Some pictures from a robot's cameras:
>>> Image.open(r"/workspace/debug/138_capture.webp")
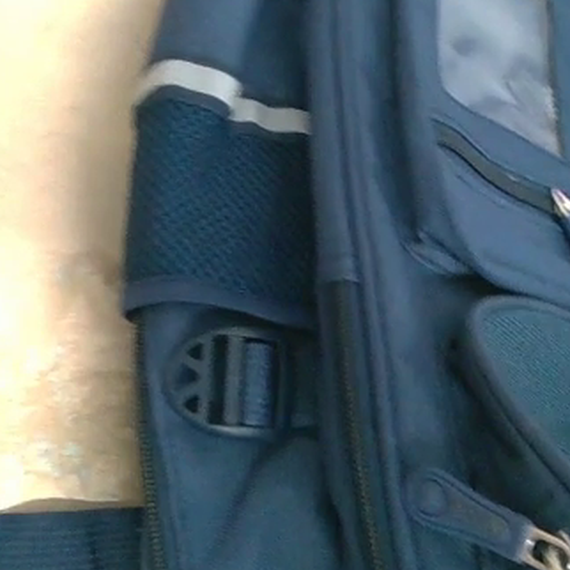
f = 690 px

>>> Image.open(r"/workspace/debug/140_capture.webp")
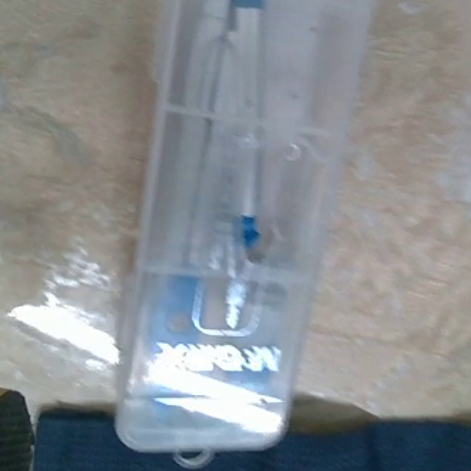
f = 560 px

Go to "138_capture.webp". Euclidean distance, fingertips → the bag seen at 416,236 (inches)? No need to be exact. approximately 5 inches
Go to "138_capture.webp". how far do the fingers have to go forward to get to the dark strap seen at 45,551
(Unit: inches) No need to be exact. approximately 3 inches
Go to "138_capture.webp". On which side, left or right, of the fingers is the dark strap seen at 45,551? left
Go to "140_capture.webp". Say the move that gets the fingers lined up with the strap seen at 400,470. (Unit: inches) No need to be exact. right by 1 inch, down by 3 inches
